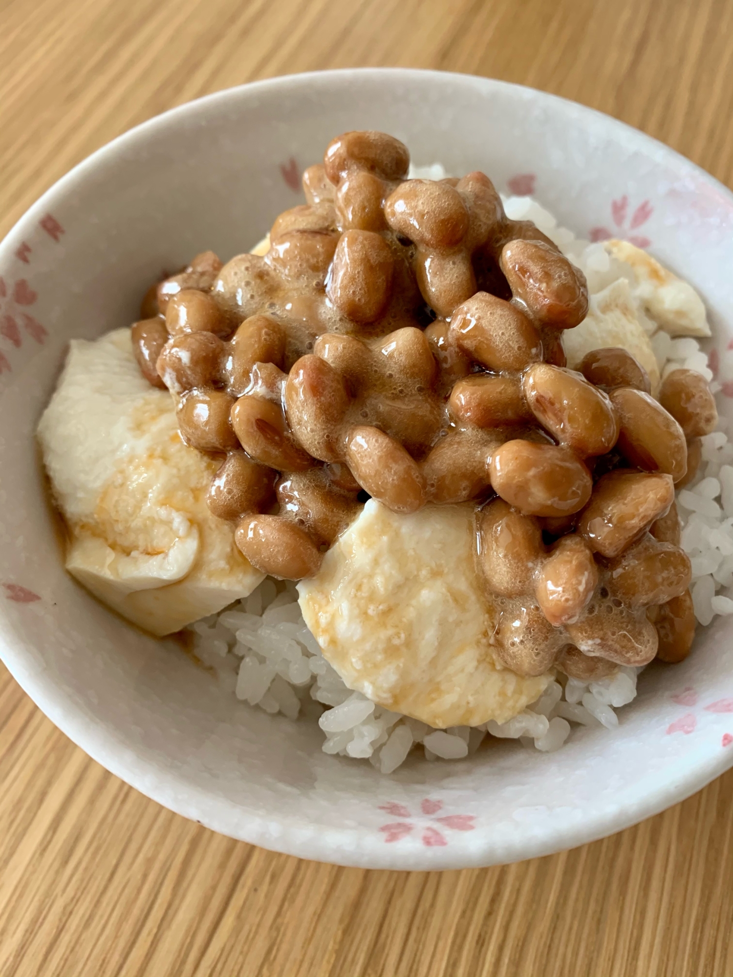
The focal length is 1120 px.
Input: Say which is more distant from the camera: the brown soybean cluster or point column 458, row 141.
Output: Point column 458, row 141.
Input: How much more distant from the viewpoint is point column 417, row 755 than point column 507, row 466?
Output: Approx. 1.0 inches.
Input: Estimate depth: the tofu located at column 135, row 493.
Output: Approx. 6.8 inches.
Input: how far the tofu located at column 135, row 493 from point column 417, row 755
Output: Approx. 2.4 inches.
Input: I need to know if point column 334, row 520 is closer than 10 inches to the camera. (Y/N)
Output: Y.
Input: Let me check the distance from the brown soybean cluster located at column 438, row 405 to point column 458, row 141.
Output: Approx. 3.0 inches.
